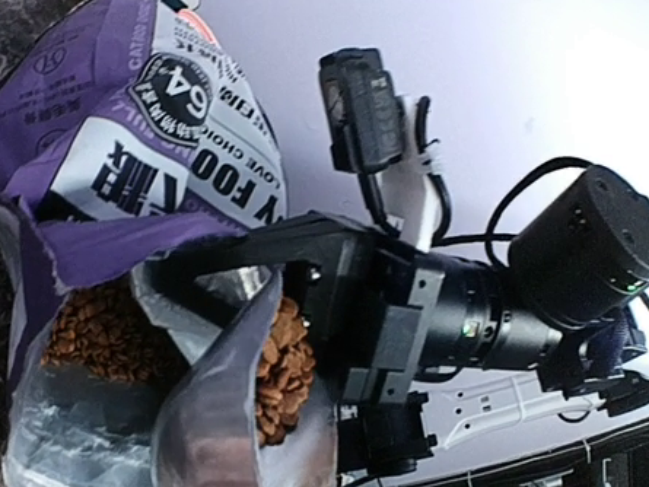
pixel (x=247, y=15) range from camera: 27.3 in
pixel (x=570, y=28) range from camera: 24.0 in
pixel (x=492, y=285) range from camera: 9.1 in
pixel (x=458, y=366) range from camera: 9.4 in
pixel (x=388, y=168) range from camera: 8.5 in
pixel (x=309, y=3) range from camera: 26.5 in
